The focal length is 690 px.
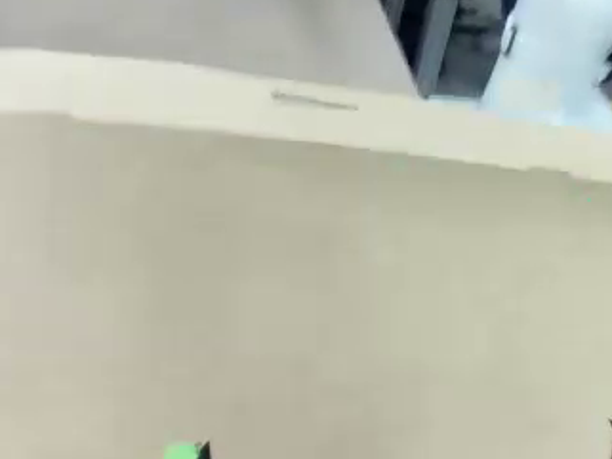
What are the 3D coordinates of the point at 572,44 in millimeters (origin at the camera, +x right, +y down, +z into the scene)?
(258, -186, 630)

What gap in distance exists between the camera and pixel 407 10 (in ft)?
6.662

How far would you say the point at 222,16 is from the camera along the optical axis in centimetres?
66.1

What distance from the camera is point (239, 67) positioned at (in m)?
0.584

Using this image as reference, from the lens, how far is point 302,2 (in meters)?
0.710

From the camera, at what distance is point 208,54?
1.957 feet

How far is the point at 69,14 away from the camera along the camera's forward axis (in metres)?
0.633

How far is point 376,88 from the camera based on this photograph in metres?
0.590

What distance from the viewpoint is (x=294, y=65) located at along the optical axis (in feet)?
1.961

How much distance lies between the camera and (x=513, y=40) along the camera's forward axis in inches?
26.49
